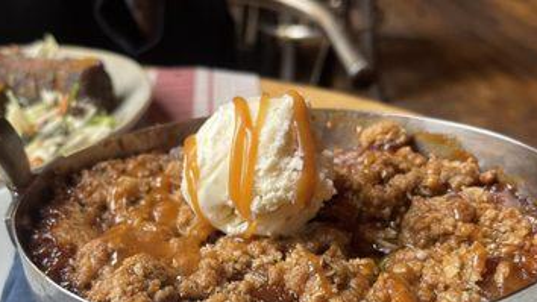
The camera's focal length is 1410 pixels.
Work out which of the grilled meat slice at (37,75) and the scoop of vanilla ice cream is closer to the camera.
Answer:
scoop of vanilla ice cream
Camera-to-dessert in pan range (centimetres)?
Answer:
46.6
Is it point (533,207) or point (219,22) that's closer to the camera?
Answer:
point (533,207)
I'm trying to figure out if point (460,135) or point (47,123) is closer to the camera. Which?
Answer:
point (460,135)
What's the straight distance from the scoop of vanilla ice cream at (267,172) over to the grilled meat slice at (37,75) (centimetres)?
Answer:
26.9
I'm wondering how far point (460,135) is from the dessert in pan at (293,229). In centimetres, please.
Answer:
7.9
